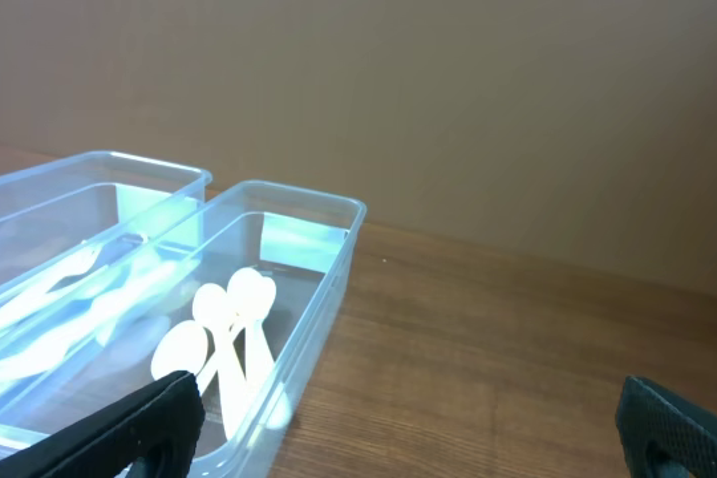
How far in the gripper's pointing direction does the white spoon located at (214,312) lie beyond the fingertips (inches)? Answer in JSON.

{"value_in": 9.1}

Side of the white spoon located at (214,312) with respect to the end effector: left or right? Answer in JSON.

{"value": "left"}

